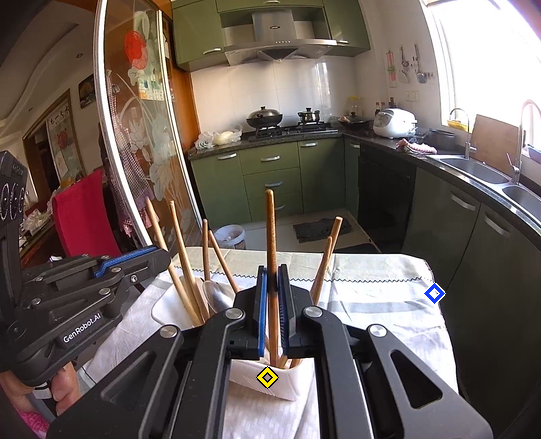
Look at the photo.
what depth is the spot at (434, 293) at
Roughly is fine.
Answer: 11 in
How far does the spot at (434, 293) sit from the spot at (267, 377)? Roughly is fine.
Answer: 13 in
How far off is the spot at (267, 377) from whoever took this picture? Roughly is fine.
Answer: 5 in
